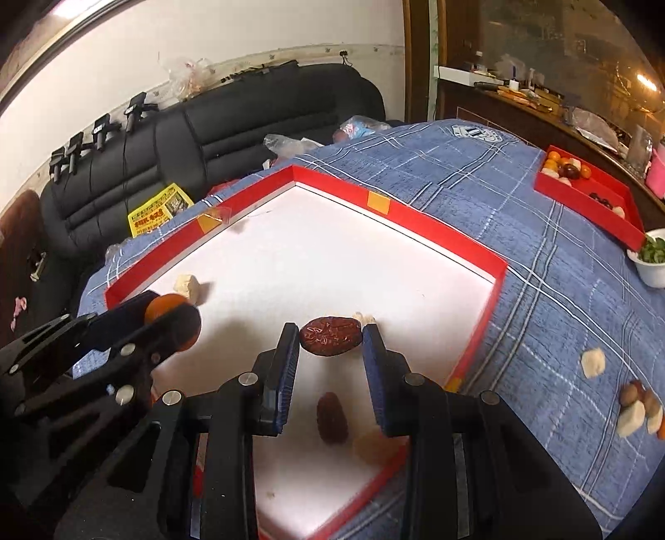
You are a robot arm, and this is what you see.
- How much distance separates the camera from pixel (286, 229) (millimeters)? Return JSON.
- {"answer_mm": 252}
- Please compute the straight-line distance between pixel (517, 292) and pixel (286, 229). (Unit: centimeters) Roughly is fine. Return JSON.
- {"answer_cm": 23}
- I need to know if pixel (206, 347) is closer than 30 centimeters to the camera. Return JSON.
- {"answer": true}
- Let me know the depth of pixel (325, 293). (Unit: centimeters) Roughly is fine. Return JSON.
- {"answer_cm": 20}
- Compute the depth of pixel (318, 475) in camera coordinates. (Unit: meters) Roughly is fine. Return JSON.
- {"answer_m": 0.11}
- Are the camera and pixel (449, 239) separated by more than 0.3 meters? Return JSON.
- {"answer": false}
